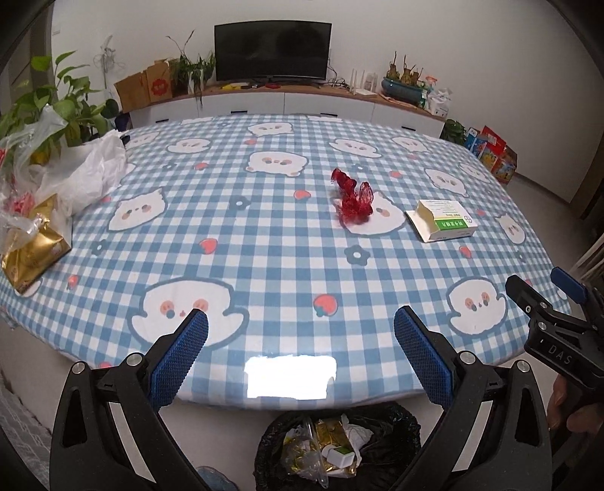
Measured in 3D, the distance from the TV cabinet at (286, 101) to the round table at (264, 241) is 1.320 m.
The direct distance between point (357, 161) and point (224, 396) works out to 0.405 m.
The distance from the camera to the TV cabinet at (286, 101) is 1.229 m.
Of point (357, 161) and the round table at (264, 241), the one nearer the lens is the round table at (264, 241).
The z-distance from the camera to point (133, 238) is 0.249 m.
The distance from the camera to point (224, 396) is 0.155 m.
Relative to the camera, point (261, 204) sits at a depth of 0.299 m.
